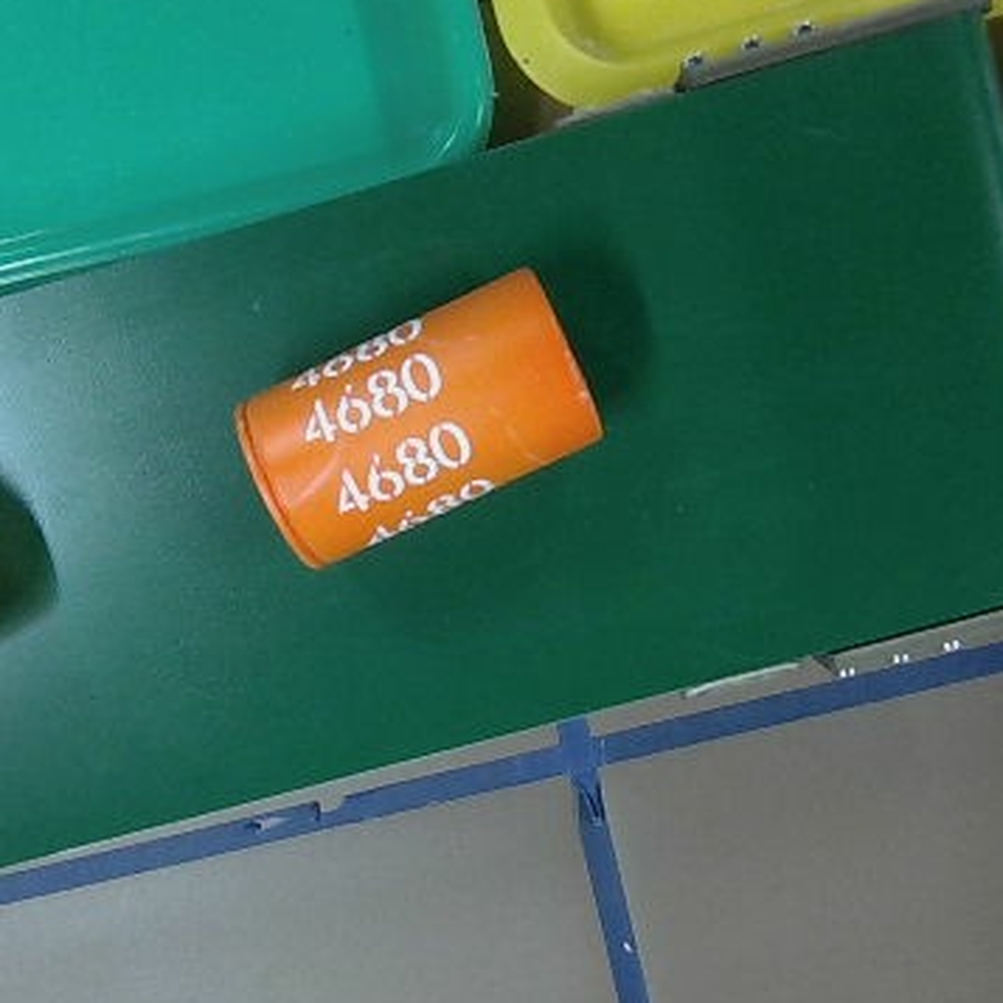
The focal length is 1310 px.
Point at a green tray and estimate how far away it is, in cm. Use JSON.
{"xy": [782, 257], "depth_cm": 33.4}
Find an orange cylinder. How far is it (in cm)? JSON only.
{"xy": [459, 400], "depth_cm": 30.4}
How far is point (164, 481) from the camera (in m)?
0.349
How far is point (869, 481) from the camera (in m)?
0.340
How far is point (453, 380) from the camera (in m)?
0.304
